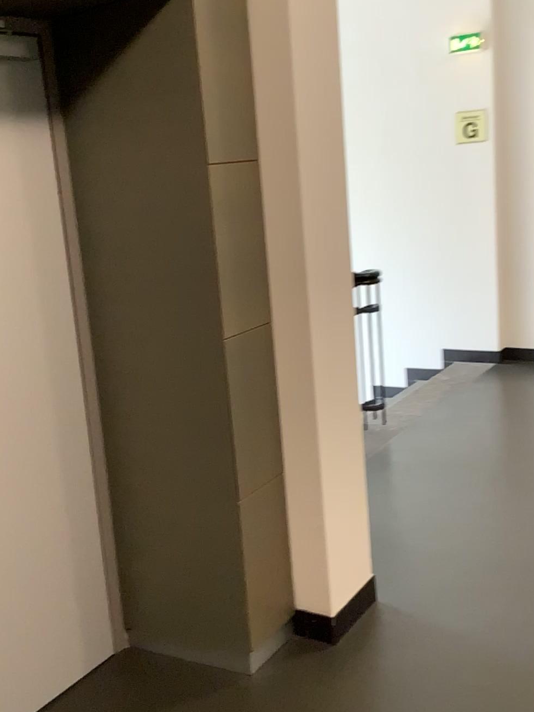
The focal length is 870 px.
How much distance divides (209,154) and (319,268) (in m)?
0.53

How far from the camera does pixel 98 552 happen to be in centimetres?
286

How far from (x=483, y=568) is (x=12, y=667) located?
1726 millimetres

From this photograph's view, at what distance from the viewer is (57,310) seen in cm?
264

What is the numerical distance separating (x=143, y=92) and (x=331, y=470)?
4.35 ft

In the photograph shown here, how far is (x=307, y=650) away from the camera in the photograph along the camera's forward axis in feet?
9.41

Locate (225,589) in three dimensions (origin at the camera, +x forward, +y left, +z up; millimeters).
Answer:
(2743, 129, -726)

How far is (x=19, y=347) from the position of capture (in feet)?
8.26

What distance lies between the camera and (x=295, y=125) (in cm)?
259

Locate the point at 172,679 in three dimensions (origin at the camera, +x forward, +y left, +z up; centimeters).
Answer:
(278, 30, -102)

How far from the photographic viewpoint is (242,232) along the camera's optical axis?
2.54 m

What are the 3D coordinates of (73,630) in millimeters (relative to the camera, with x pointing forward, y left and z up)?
(2783, 610, -865)

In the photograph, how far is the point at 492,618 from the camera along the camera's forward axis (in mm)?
2970

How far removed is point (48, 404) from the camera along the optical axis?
2.63 m

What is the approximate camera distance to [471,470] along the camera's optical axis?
14.0ft

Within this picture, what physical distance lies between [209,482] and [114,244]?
78 centimetres

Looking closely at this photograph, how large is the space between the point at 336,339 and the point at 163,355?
0.55 metres
